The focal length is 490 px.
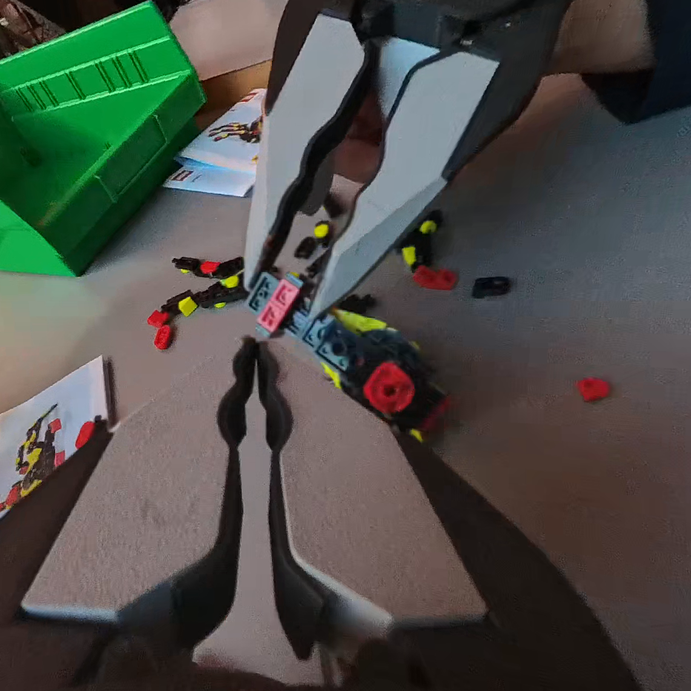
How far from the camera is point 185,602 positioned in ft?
0.205

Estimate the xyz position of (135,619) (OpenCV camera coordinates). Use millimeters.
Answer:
(-28, 36, 57)

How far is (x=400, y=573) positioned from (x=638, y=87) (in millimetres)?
311

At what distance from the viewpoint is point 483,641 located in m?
0.062

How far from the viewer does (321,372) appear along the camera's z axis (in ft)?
0.743

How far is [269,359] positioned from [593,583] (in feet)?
0.372

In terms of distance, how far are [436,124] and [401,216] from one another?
0.105 feet

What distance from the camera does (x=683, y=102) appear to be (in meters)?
0.289

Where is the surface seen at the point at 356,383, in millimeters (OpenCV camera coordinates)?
(2, 16, 185)

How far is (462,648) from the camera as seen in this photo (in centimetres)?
6.1

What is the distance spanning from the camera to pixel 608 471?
169 mm

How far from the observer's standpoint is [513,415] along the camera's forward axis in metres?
0.190

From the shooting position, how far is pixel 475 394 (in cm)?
19.9

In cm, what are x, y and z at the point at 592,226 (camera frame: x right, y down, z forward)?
(10.3, -4.9, 24.3)

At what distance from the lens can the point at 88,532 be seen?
67 millimetres
